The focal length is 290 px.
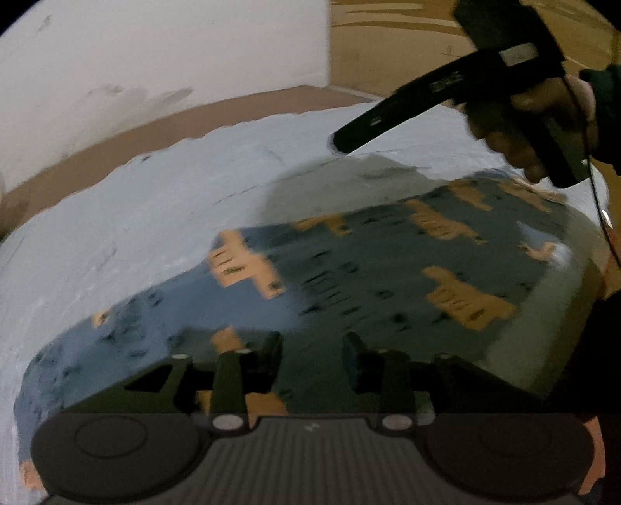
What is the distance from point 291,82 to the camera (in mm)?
1247

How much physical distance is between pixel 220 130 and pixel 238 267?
18.10 inches

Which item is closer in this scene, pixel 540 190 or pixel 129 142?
pixel 540 190

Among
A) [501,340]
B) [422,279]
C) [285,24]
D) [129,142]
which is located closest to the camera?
[501,340]

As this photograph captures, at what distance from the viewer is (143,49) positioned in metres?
0.789

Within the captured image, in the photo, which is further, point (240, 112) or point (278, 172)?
point (240, 112)

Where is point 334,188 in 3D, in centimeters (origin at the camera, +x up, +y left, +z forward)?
(9.6, -2.4, 35.4)

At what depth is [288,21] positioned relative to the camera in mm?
1012

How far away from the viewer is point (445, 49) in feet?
2.323

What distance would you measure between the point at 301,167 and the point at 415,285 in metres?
0.267

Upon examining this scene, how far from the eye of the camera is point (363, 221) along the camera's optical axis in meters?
0.273

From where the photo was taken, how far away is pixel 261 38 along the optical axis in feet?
3.353

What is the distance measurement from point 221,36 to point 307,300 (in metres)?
1.332

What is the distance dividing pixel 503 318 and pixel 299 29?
1.493 meters

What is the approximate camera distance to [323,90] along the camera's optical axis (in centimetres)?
116.0

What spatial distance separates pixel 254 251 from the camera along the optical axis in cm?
24.9

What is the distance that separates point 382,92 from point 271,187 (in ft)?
3.352

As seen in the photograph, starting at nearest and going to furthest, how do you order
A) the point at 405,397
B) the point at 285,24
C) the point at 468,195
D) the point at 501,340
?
the point at 405,397
the point at 501,340
the point at 468,195
the point at 285,24

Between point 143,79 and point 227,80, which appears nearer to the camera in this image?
point 143,79

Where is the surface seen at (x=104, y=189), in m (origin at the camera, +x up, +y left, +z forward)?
(0.138, 0.386, 0.413)

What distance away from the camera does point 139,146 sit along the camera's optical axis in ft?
2.495

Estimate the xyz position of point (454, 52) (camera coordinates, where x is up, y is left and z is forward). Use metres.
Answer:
(0.710, -0.465, 0.688)

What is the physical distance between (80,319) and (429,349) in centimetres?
30.4
